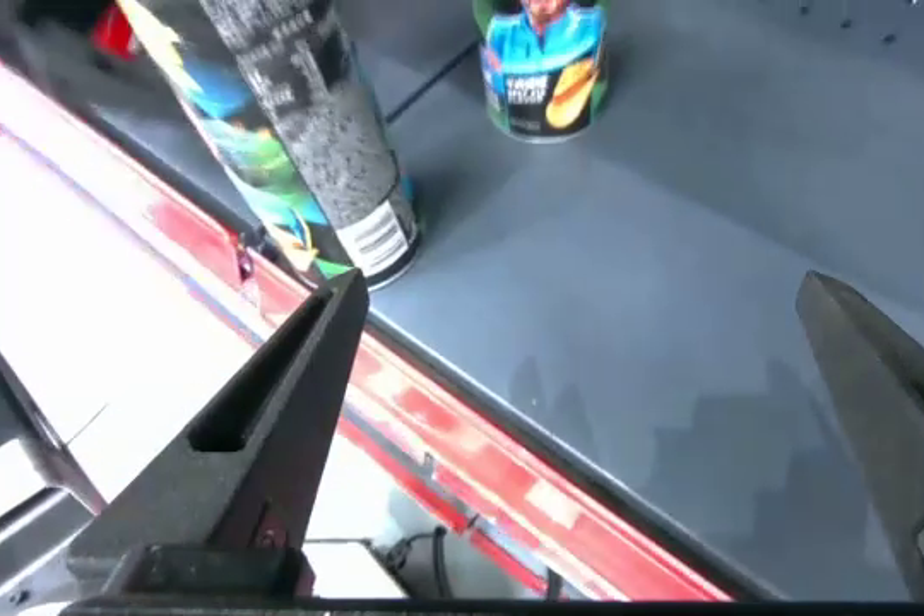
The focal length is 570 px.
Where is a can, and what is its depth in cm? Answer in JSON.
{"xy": [544, 53], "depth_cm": 24.8}
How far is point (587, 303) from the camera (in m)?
0.25
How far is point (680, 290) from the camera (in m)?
0.25
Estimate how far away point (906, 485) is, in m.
0.09
